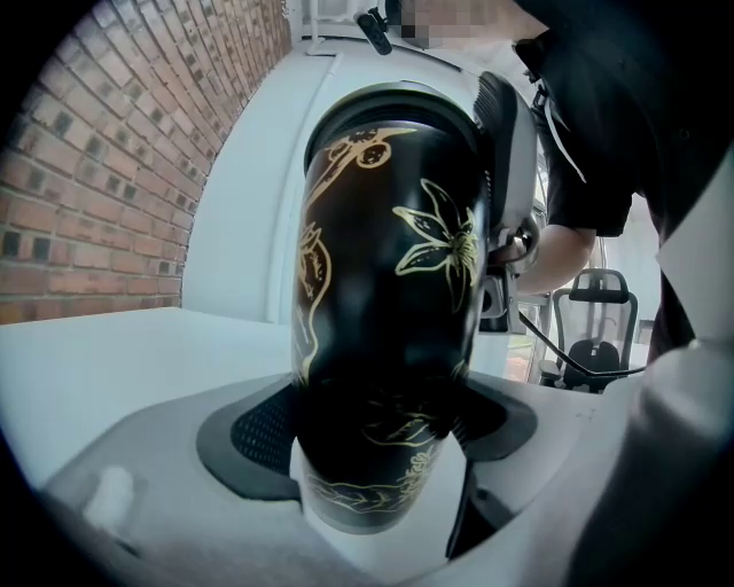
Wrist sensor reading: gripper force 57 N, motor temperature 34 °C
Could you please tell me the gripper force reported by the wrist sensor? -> The reported gripper force is 57 N.
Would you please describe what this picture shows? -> A fisheye view shows a black cylindrical container with gold floral designs between gripper jaws above a white surface, with a brick wall on the left and a person in dark clothing and an office chair on the right.
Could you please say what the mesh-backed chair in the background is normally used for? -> It is normally used for sitting on, such as while working at a desk.
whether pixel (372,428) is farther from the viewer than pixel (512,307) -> no
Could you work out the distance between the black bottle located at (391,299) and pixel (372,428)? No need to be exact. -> around 6 centimeters
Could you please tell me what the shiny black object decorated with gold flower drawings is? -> A tumbler-style drink container.
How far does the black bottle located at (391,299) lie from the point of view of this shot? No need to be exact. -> around 6 centimeters
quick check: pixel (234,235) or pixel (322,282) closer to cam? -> pixel (322,282)
